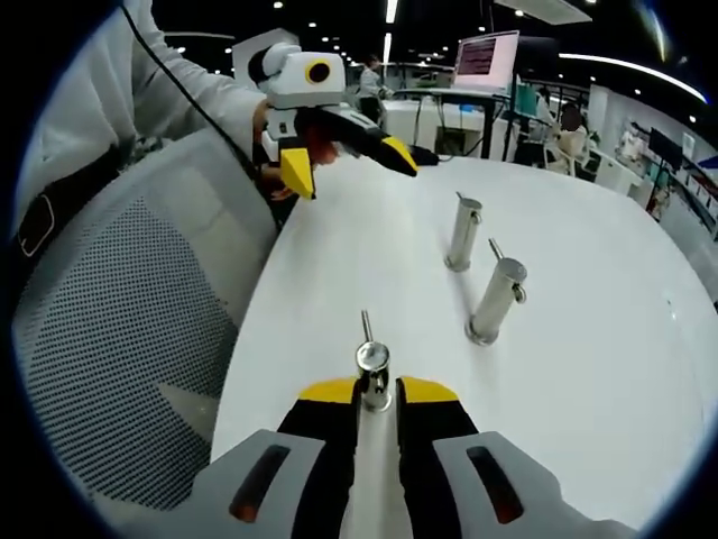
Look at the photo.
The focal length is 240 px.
Say which is more distant from the camera: the spot at (x=295, y=131) or the spot at (x=239, y=217).
Answer:
spot at (x=239, y=217)
Would you say the spot at (x=328, y=357) or the spot at (x=390, y=308) is farther from the camera?
Answer:
spot at (x=390, y=308)
Distance from camera to the thin cotter pin at (x=365, y=326): does it exceed 30 centimetres? Yes or no?
Answer:
no
The spot at (x=494, y=96) or the spot at (x=517, y=160), which one's closer?
Answer:
spot at (x=494, y=96)
Looking at this photo, what's the depth of the spot at (x=528, y=411), in centimetres?
Answer:
11.0
